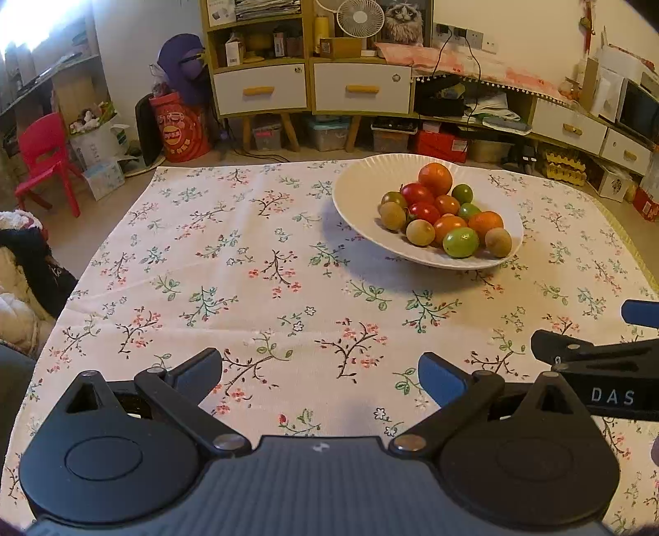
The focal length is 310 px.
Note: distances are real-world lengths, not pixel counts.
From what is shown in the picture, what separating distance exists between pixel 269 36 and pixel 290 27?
9.4 cm

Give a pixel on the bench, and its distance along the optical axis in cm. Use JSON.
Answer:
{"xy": [255, 289], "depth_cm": 28.4}

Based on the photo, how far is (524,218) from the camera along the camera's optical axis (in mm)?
342

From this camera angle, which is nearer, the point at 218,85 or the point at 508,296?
the point at 508,296

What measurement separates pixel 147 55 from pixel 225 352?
65.16 inches

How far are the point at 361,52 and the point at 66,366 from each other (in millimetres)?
1240

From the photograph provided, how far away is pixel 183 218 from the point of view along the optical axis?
0.367m

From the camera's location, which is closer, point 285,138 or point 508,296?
point 508,296

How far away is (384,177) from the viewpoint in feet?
1.171

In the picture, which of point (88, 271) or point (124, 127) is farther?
point (124, 127)

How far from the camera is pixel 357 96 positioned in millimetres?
1001

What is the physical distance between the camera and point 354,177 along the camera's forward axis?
33.9 cm

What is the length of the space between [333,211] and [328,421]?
237 millimetres

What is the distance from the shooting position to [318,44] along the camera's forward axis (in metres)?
0.912

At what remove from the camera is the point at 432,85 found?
3.021ft

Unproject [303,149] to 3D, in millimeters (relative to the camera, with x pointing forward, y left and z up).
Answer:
(1237, 73, 570)

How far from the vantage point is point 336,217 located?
347 mm

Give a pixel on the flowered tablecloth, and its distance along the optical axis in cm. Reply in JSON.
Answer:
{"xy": [231, 264], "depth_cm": 30.4}

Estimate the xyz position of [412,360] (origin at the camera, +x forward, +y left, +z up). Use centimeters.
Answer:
(22.7, -7.2, -6.1)
